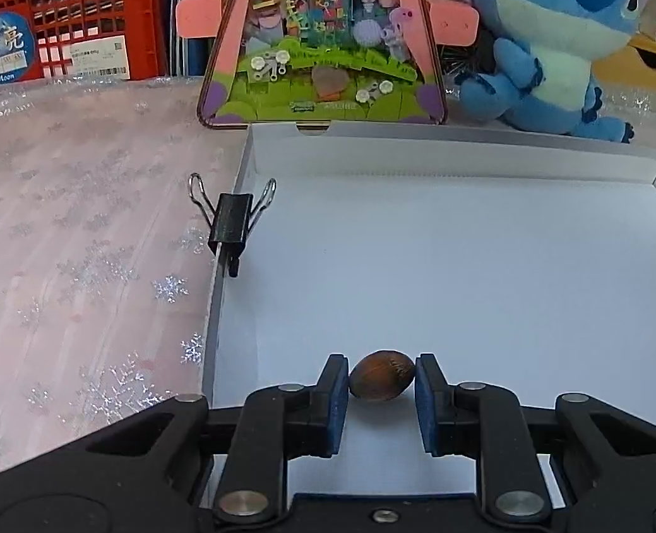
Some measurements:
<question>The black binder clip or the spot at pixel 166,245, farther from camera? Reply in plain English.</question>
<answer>That's the spot at pixel 166,245.</answer>
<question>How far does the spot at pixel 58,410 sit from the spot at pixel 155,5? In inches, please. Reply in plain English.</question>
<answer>The distance is about 13.4in.</answer>
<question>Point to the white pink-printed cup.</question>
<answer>This image doesn't seem to have a white pink-printed cup in it.</answer>
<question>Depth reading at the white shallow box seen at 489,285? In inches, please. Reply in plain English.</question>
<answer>It's 8.6in away.</answer>
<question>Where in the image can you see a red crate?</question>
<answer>47,26</answer>
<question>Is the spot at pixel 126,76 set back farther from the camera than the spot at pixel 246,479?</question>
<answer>yep</answer>
